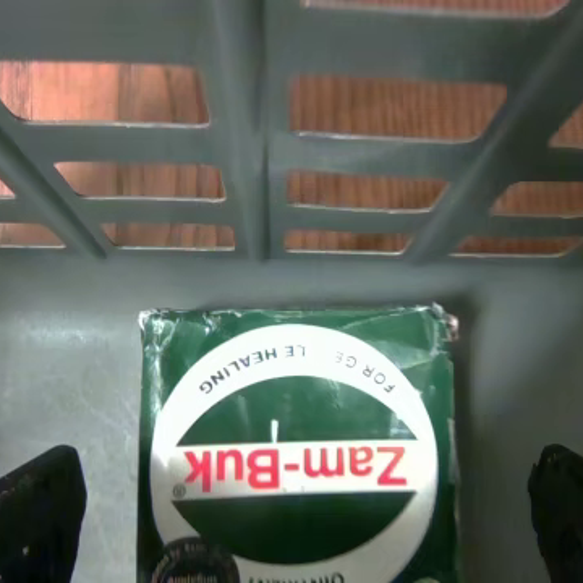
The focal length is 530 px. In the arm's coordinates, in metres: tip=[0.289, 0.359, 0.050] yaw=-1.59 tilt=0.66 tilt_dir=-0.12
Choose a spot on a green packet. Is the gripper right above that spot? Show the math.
Green packet: pixel (297, 472)
Spot straight below the gripper: (295, 475)
Gap right in the picture ≈ 0.000 m
Gap up in the picture ≈ 0.000 m
Picture right, in the arm's axes = (cos(yaw), sin(yaw)) = (cos(-1.59), sin(-1.59)) = (-0.019, -1.000)
Picture up, in the arm's axes = (-sin(yaw), cos(yaw)) = (1.000, -0.019)
Move = gap right × picture right + gap up × picture up = 0.000 × (-0.019, -1.000) + 0.000 × (1.000, -0.019) = (0.000, 0.000) m
Goal = tip + move = (0.289, 0.359) + (0.000, 0.000) = (0.289, 0.359) m
Distance to move = √(0.000² + 0.000²) = 0.000 m
Lined up (within 0.02 m)? 0.000 < 0.02, so yes
